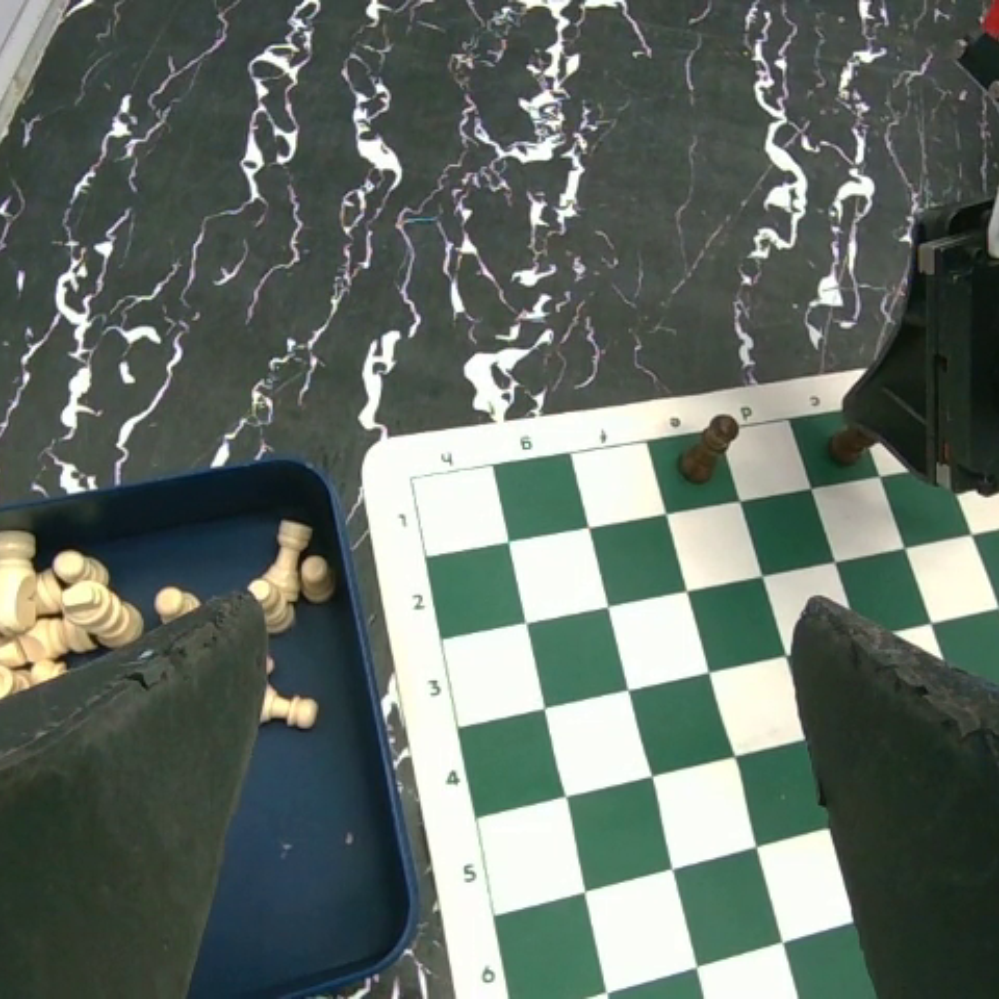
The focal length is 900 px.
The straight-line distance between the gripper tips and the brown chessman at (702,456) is 10 inches.
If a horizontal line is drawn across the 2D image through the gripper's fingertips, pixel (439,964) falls below it.
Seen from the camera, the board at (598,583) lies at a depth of 16 inches.
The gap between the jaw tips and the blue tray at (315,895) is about 10 inches.
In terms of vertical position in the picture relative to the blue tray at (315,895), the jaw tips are further up.
